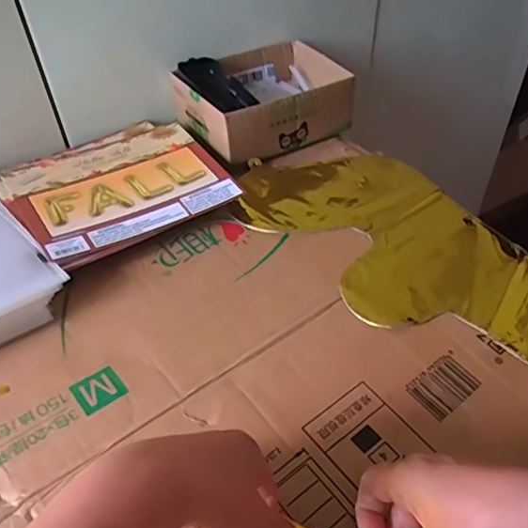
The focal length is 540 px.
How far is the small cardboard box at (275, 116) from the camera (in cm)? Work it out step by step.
Edges: (181, 123), (355, 77)
Physical span ≈ 22.2 cm
Span in pixels = √((355 - 181)² + (123 - 77)²) = 180 px
Distance from the camera = focal length × physical span / span in pixels = 540 × 22.2 / 180 = 66.6 cm
